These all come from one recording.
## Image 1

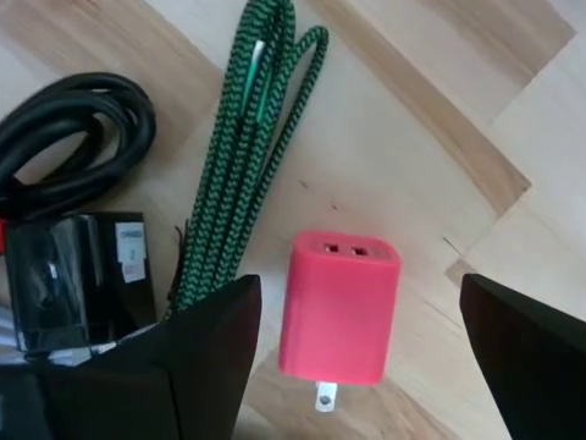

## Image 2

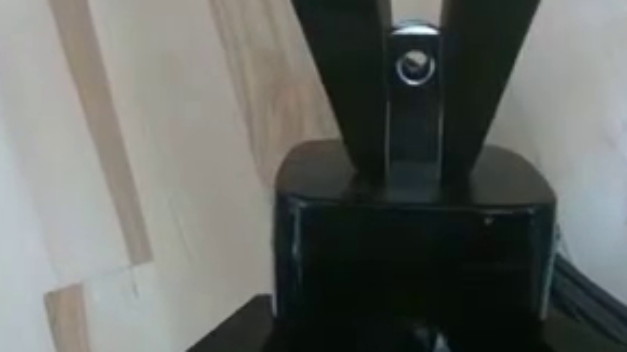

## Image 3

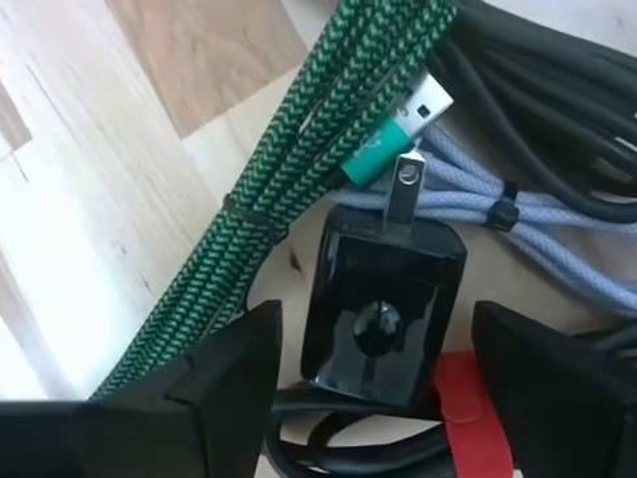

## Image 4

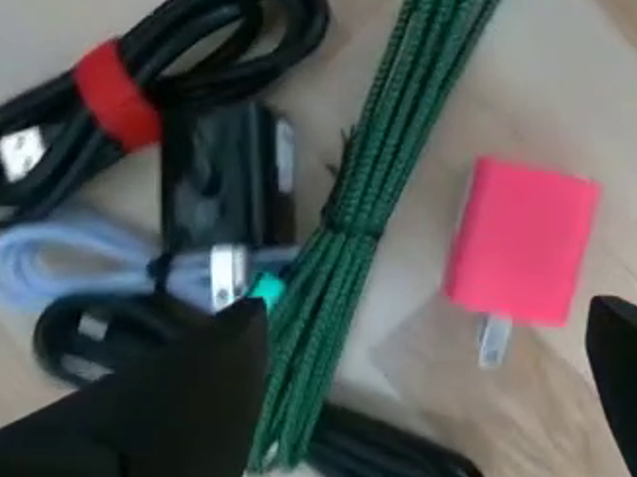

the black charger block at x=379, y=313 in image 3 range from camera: 9.4 centimeters
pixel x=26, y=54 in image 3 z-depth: 14.0 centimeters
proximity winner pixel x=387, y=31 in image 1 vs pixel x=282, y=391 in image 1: pixel x=387, y=31 in image 1
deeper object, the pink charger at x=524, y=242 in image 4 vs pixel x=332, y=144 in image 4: pixel x=332, y=144 in image 4
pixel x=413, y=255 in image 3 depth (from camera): 9.1 centimeters
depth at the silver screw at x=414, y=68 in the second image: 7.9 centimeters
